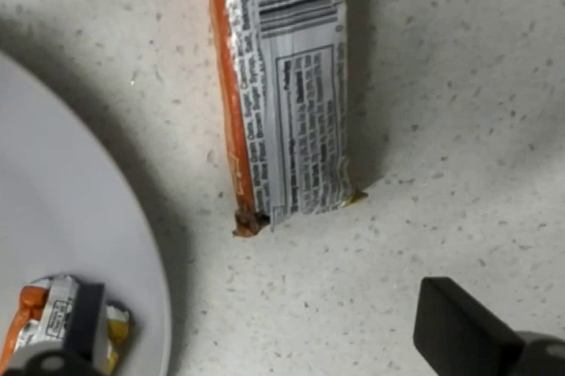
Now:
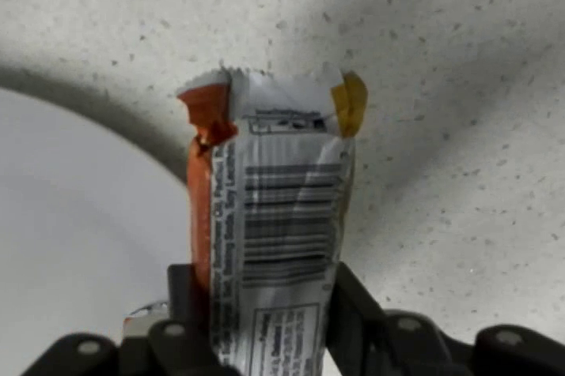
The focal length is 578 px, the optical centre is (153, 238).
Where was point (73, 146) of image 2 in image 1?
out of view
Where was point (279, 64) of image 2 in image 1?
hidden
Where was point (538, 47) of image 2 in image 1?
[488, 58]
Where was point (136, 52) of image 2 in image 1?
out of view
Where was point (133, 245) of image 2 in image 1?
[42, 206]
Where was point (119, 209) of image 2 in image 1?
[30, 163]
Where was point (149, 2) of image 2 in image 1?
out of view
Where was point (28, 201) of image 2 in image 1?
out of view
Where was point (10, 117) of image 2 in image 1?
out of view
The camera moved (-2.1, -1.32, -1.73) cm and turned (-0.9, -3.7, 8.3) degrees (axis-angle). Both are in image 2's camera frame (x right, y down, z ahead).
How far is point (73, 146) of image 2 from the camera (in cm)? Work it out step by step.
Match in image 1: out of view, so can't triangulate
Depth ≈ 20.4 cm
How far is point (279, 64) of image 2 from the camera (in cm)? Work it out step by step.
Match in image 1: hidden, so can't triangulate
Depth ≈ 20.6 cm
